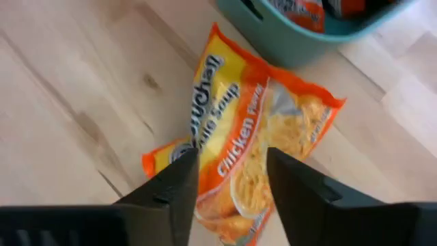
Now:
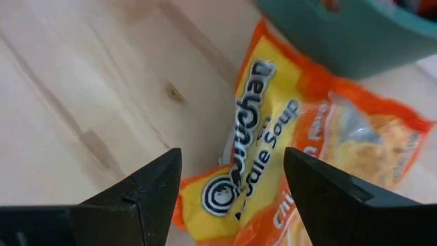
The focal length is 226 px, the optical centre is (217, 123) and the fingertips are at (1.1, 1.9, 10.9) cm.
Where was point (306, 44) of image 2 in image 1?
[254, 40]
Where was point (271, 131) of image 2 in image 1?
[216, 107]
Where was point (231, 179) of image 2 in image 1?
[190, 144]
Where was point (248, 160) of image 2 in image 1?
[200, 128]
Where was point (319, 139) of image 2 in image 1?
[255, 113]
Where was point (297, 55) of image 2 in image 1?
[242, 50]
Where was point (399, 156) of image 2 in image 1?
[316, 124]
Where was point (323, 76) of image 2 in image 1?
[262, 67]
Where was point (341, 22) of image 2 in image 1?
[268, 26]
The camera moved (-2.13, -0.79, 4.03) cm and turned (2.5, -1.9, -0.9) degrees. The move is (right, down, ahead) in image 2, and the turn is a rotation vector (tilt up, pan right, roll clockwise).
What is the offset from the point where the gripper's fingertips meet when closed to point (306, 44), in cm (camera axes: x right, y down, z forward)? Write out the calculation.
In image 1: (254, 40)
Lens distortion: small
Without the rotation = (254, 40) rotated by (-2.5, 1.9, 0.9) degrees = (262, 51)
Parallax in x = 262 − 306 = -44 px
Pixels from centre = 262 − 217 = 45 px
Depth = (focal length × move right − pixels from centre × move ahead) ÷ parallax = (226 × (-2.13) − 45 × 4.03) ÷ (-44) = (-481.38 − 181.35) ÷ (-44) = -662.73 ÷ (-44) = 15.1 cm
Right of the camera = (x − centre x) × depth ÷ focal length = (306 − 217) × 15.1 ÷ 226 = 5.9 cm
Down from the camera = (y − centre y) × depth ÷ focal length = (44 − 123) × 15.1 ÷ 226 = -5.3 cm
Offset = (right, down, depth) − fingertips = (5.9, -5.3, 15.1) − (1.1, 1.9, 10.9) = (4.8, -7.2, 4.2) cm
Between the fingers? no
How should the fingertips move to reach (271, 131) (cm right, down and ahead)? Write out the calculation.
In image 1: (216, 107)
Lens distortion: small
Without the rotation = (216, 107) rotated by (-2.5, 1.9, 0.9) degrees = (224, 117)
Parallax in x = 224 − 271 = -47 px
Pixels from centre = 224 − 217 = 7 px
Depth = (focal length × move right − pixels from centre × move ahead) ÷ parallax = (226 × (-2.13) − 7 × 4.03) ÷ (-47) = (-481.38 − 28.21) ÷ (-47) = -509.59 ÷ (-47) = 10.8 cm
Right of the camera = (x − centre x) × depth ÷ focal length = (271 − 217) × 10.8 ÷ 226 = 2.6 cm
Down from the camera = (y − centre y) × depth ÷ focal length = (131 − 123) × 10.8 ÷ 226 = 0.4 cm
Offset = (right, down, depth) − fingertips = (2.6, 0.4, 10.8) − (1.1, 1.9, 10.9) = (1.5, -1.5, -0.1) cm
Between the fingers? maybe
